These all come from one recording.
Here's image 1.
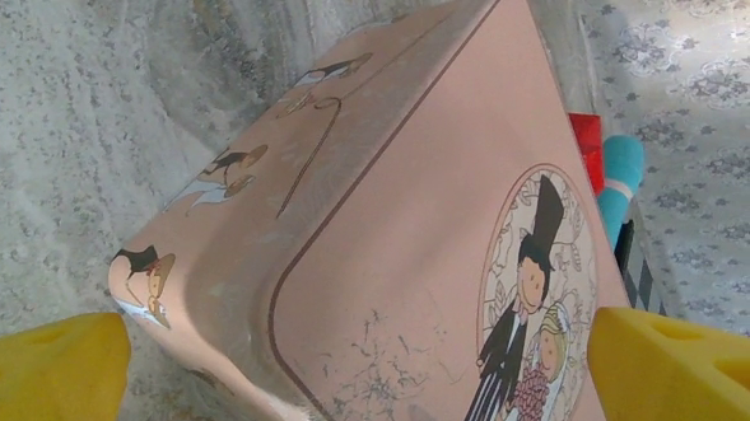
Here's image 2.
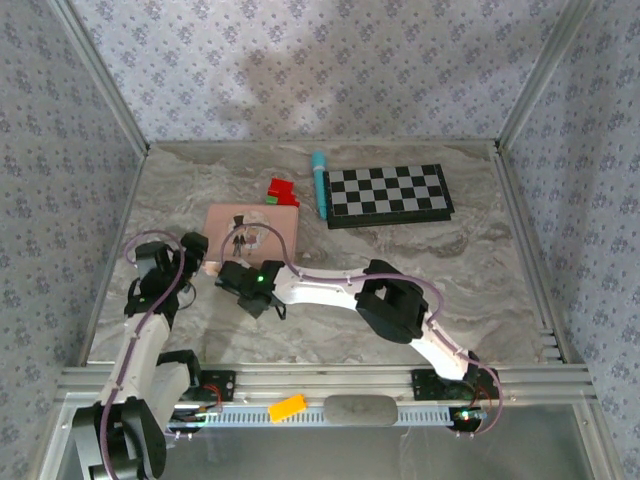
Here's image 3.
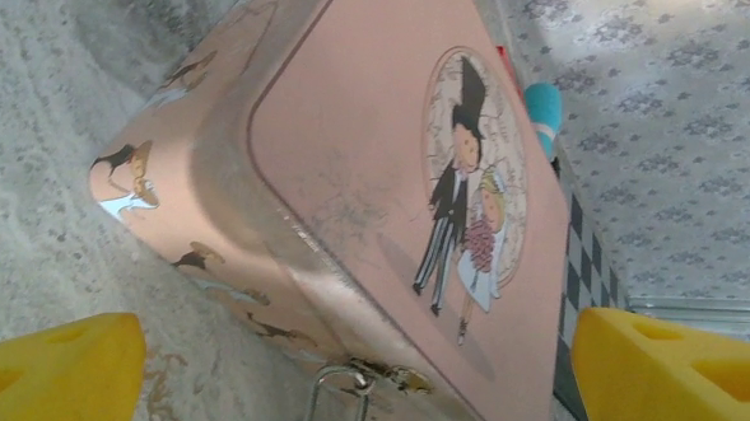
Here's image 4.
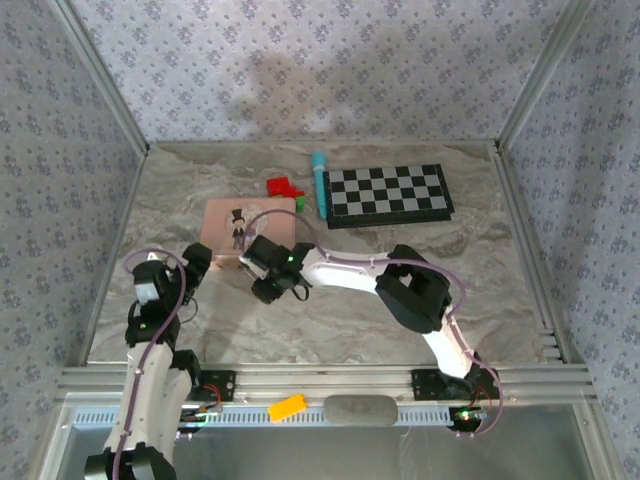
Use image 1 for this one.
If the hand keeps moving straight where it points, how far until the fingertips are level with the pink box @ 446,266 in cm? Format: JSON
{"answer_cm": 5.6}
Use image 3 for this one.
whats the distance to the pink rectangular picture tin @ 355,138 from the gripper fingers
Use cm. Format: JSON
{"answer_cm": 8.3}
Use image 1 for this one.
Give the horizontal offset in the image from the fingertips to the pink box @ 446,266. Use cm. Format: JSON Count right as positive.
{"right_cm": 2.8}
